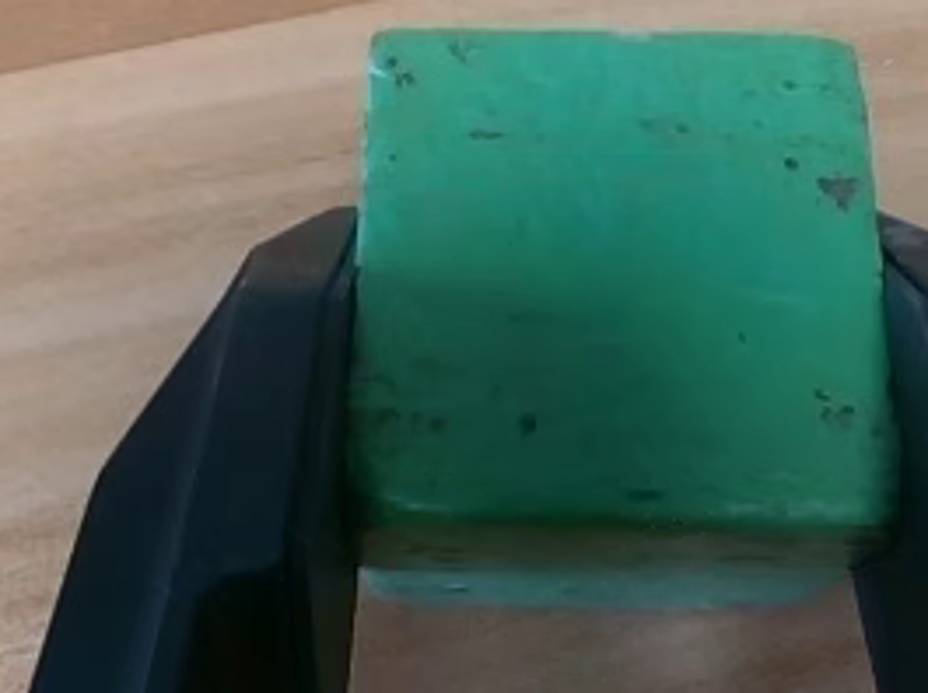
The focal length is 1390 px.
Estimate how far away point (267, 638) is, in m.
0.078
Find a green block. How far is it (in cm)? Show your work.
Pixel: (621, 288)
Edges: (355, 316), (884, 316)
Size in the image = 884 - 355 = 529 px
True size: about 3.8 cm
Depth = focal length * true size / size in the image = 1390 * 3.8 / 529 = 10.0 cm
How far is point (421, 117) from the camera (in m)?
0.107
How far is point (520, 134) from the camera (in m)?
0.106
